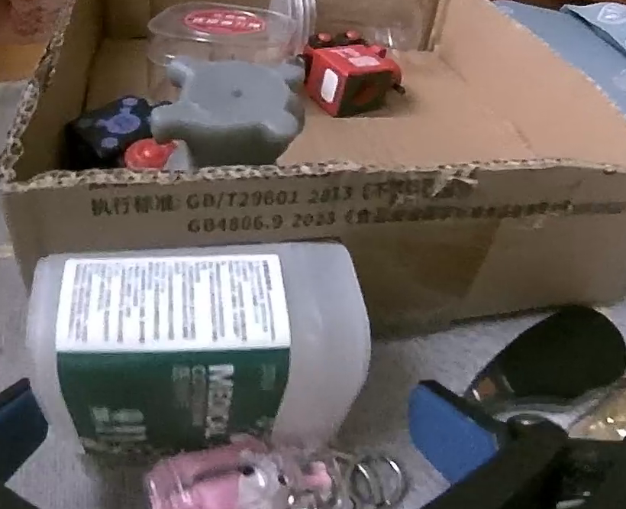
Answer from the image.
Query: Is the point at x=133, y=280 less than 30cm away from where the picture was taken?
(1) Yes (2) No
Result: (1) Yes
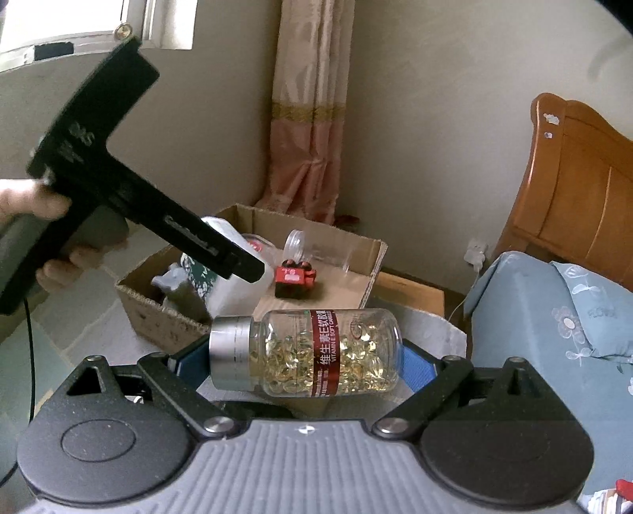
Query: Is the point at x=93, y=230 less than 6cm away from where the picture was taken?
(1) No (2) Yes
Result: (1) No
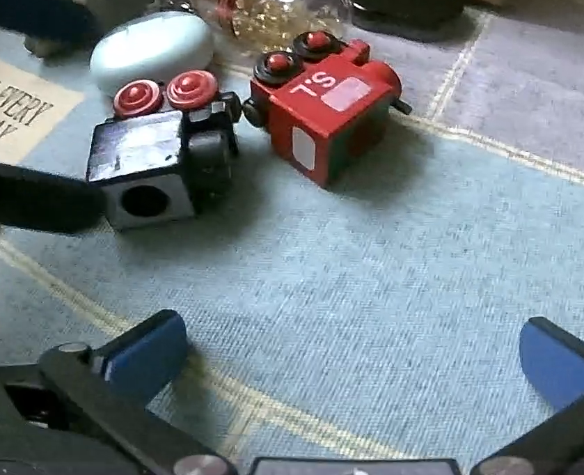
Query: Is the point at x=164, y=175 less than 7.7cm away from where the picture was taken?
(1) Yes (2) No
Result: (2) No
